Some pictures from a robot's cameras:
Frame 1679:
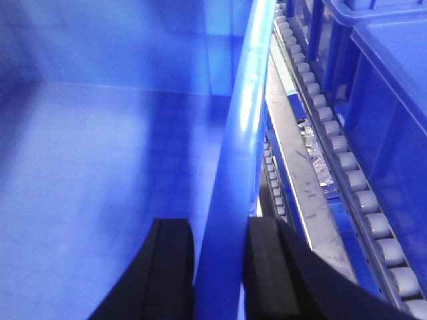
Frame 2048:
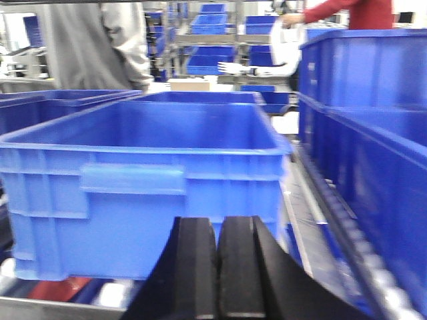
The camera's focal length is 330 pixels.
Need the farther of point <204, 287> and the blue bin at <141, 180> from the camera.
the blue bin at <141, 180>
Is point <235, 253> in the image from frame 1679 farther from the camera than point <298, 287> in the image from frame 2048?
yes
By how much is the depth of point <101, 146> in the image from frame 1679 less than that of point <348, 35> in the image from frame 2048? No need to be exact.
13 inches
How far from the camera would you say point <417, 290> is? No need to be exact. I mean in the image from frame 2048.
~14 inches
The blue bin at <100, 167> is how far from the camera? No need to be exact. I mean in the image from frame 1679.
~13 inches
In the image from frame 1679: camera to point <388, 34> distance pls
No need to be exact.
~15 inches
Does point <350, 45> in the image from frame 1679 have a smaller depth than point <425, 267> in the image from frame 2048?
no
